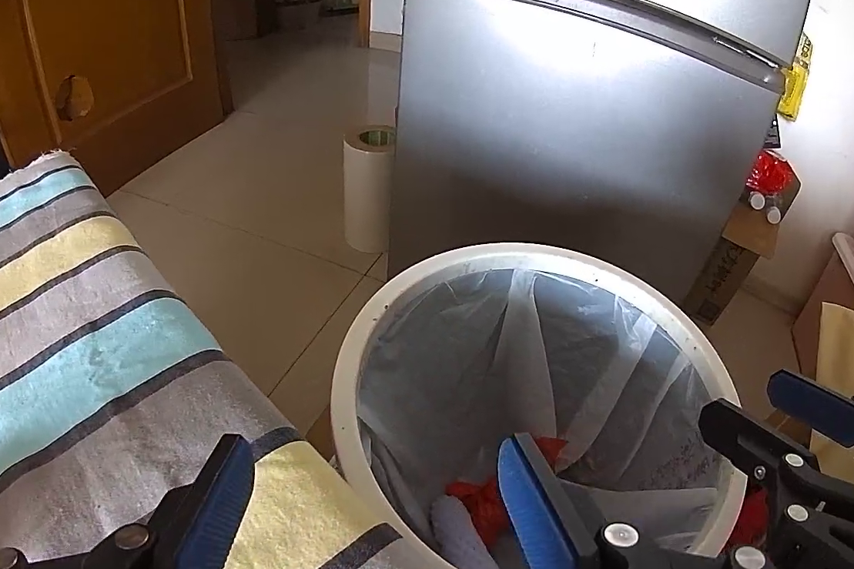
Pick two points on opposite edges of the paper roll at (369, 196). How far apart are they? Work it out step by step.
Real size ≈ 27.0 cm
Opposite edges: (369, 125), (369, 252)
Apparent size = 252 - 125 = 127 px
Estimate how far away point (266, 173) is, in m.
1.255
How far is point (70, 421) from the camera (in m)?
0.161
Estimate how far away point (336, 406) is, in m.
0.225
